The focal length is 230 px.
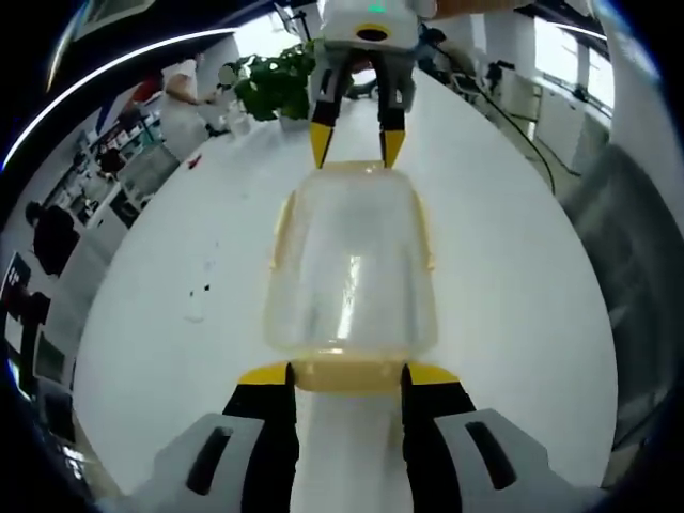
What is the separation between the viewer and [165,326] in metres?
0.257

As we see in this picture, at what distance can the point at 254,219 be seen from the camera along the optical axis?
1.173ft

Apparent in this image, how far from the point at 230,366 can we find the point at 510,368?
0.299 metres

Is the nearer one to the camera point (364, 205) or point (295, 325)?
point (295, 325)

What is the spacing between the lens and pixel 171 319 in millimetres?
263

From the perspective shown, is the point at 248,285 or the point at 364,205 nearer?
the point at 364,205

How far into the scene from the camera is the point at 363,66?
0.568 ft

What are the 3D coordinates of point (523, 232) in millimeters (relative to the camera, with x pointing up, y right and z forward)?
(34, 247, 249)

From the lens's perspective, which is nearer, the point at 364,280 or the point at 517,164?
the point at 364,280

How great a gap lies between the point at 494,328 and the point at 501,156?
37.5 centimetres

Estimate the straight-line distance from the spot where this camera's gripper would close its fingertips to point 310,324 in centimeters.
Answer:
6.8

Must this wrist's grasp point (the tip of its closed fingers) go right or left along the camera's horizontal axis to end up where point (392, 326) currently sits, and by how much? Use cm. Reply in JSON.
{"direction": "right", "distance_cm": 3.9}

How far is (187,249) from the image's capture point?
353 mm

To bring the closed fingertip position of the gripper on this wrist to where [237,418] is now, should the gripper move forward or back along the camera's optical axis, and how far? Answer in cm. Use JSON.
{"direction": "back", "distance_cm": 6.8}

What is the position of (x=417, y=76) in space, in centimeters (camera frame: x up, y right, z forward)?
(105.4, 40.5, 96.9)

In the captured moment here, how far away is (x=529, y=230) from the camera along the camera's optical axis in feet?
0.817

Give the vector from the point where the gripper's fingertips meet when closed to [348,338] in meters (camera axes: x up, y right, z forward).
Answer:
(-0.014, 0.003, 0.048)

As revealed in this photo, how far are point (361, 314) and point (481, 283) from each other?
0.145 metres

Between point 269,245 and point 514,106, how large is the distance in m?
3.941

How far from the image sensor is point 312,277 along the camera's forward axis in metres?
0.207

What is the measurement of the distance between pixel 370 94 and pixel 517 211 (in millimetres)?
692

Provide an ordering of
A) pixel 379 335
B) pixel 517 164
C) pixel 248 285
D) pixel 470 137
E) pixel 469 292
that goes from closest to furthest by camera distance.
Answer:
pixel 379 335 → pixel 469 292 → pixel 248 285 → pixel 517 164 → pixel 470 137

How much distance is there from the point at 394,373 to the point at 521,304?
0.193m

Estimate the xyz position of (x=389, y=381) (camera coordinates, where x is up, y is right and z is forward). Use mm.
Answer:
(-65, 22, 104)

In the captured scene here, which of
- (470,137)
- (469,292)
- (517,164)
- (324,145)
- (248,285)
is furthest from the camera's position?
(470,137)

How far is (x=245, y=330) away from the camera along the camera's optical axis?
0.237 metres

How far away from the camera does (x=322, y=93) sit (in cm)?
16.8
